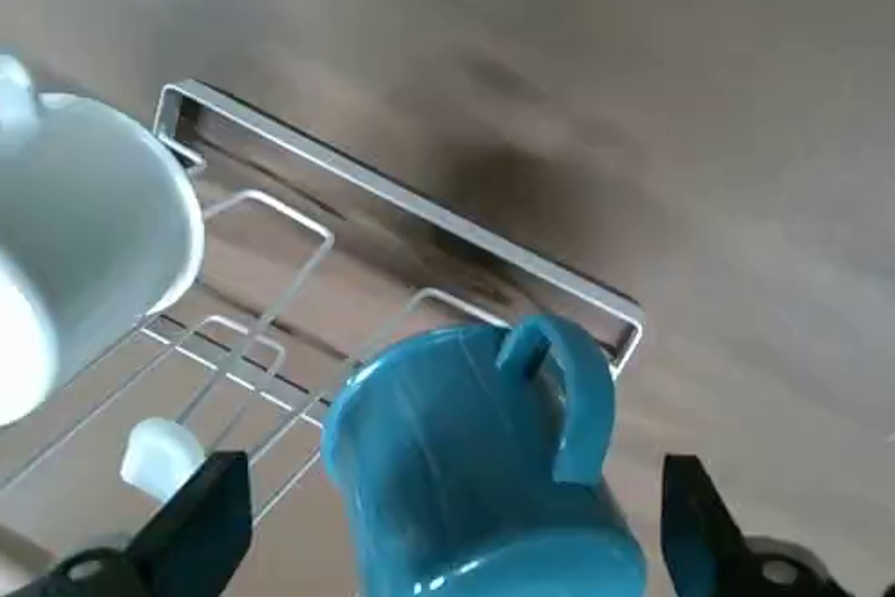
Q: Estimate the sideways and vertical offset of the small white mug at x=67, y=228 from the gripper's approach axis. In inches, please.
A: It's 3.9 inches to the left and 2.0 inches up in the gripper's frame.
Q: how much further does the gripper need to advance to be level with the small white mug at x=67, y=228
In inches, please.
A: Roughly 0.8 inches ahead of the tips.
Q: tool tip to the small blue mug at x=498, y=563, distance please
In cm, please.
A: I estimate 2.2 centimetres.
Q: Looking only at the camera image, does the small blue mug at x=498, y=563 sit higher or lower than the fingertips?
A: In the camera image, the small blue mug at x=498, y=563 appears lower than the fingertips.
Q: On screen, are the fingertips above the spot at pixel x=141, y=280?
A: No.
